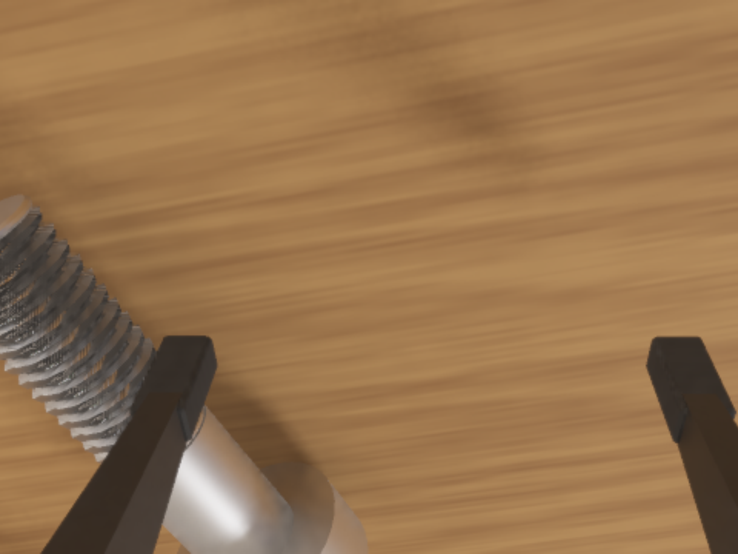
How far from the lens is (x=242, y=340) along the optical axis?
0.148m

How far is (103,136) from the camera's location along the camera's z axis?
0.408 feet

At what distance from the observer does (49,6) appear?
113 millimetres

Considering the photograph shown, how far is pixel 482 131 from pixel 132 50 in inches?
2.20

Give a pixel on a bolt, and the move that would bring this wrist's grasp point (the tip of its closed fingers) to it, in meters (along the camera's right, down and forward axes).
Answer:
(105, 377), offset (-0.052, 0.004, 0.002)

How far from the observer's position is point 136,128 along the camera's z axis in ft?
0.405

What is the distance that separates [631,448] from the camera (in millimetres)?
160

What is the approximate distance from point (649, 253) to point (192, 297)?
85 mm

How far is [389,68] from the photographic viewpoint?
11.5 centimetres

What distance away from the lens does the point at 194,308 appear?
14.4cm

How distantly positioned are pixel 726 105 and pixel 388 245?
0.061m

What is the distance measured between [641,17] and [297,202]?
6.3cm

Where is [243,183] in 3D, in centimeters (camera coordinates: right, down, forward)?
(-2.1, -1.6, 12.8)

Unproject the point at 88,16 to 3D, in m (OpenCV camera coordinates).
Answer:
(-0.042, -0.039, 0.114)

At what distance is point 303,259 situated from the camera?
13.6 centimetres
